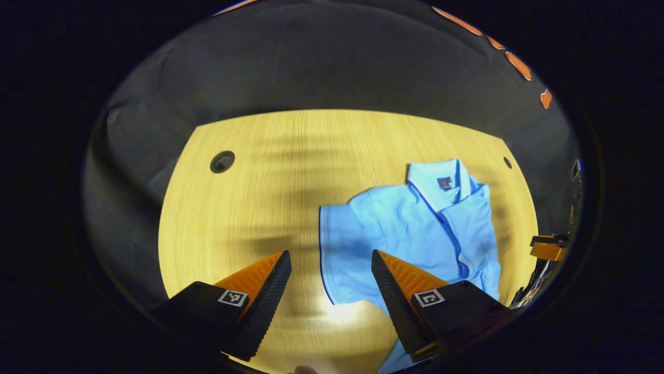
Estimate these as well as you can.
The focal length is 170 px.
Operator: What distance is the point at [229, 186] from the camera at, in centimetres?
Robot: about 25.7 centimetres
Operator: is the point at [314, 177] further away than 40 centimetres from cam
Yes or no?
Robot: no
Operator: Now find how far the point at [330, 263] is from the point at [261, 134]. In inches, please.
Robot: about 12.2 inches
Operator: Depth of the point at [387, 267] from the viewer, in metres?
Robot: about 0.113 metres
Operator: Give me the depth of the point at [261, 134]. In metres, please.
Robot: about 0.316 metres
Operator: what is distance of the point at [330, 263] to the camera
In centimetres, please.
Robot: about 19.9 centimetres
